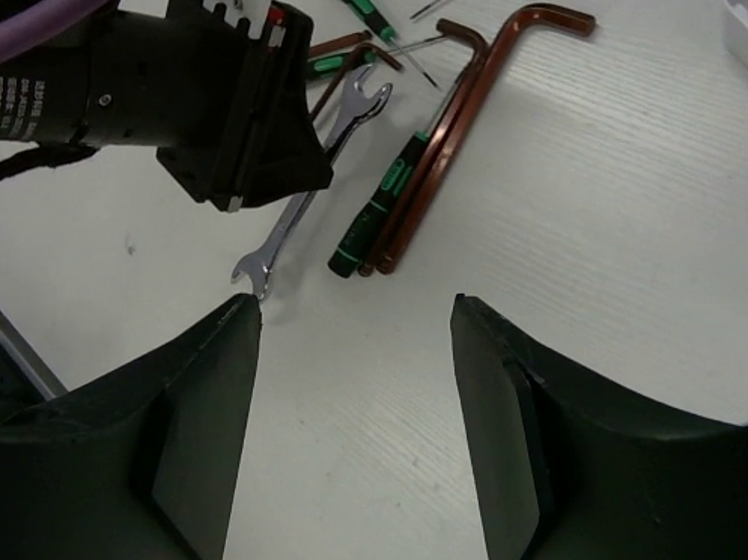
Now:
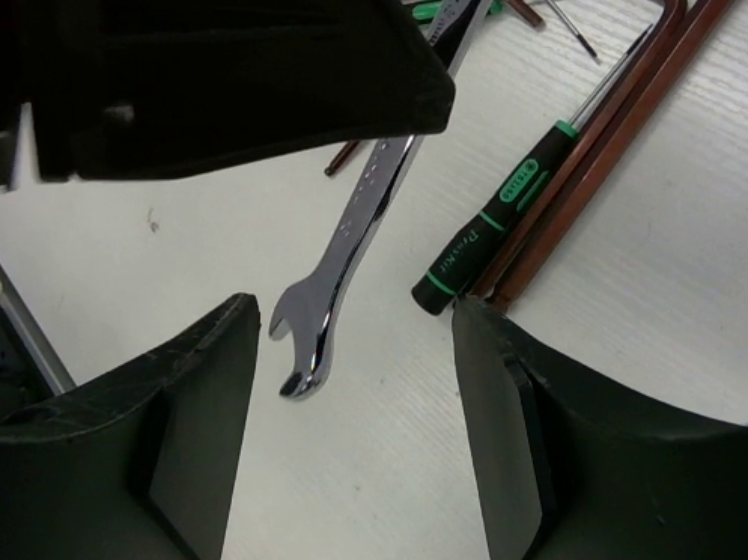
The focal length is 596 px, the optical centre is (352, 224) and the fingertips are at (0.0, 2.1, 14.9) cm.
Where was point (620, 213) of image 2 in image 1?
[460, 189]
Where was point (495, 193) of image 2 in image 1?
[378, 185]
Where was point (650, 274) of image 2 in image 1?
[482, 227]
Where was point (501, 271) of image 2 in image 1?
[388, 240]
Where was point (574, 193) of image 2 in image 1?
[428, 179]
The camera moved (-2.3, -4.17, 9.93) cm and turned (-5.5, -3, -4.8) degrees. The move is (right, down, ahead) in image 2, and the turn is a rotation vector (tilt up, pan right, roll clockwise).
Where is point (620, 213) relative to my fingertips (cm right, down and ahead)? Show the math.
Match in image 1: (460, 189)
Lens distortion: small
Without the rotation = (460, 189) rotated by (5.5, 3, 4.8) degrees = (499, 141)
Shift in x = 499 − 620 = -121 px
Pixels from centre = 499 − 352 = 147 px
Depth = (focal length × move right − pixels from centre × move ahead) ÷ shift = (596 × (-2.3) − 147 × 9.93) ÷ (-121) = (-1370.8 − 1459.71) ÷ (-121) = -2830.51 ÷ (-121) = 23.4 cm
Right of the camera = (x − centre x) × depth ÷ focal length = (620 − 352) × 23.4 ÷ 596 = 10.5 cm
Down from the camera = (y − centre y) × depth ÷ focal length = (213 − 224) × 23.4 ÷ 596 = -0.4 cm
Offset = (right, down, depth) − fingertips = (10.5, -0.4, 23.4) − (0.0, 2.1, 14.9) = (10.5, -2.5, 8.5) cm
Between the fingers? no
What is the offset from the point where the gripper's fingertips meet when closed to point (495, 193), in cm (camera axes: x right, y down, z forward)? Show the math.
Match in image 1: (378, 185)
Lens distortion: small
Without the rotation = (378, 185) rotated by (5.5, 3, 4.8) degrees = (415, 130)
Shift in x = 415 − 495 = -80 px
Pixels from centre = 415 − 352 = 63 px
Depth = (focal length × move right − pixels from centre × move ahead) ÷ shift = (596 × (-2.3) − 63 × 9.93) ÷ (-80) = (-1370.8 − 625.59) ÷ (-80) = -1996.39 ÷ (-80) = 25.0 cm
Right of the camera = (x − centre x) × depth ÷ focal length = (495 − 352) × 25.0 ÷ 596 = 6.0 cm
Down from the camera = (y − centre y) × depth ÷ focal length = (193 − 224) × 25.0 ÷ 596 = -1.3 cm
Offset = (right, down, depth) − fingertips = (6.0, -1.3, 25.0) − (0.0, 2.1, 14.9) = (6.0, -3.4, 10.1) cm
Between the fingers? no
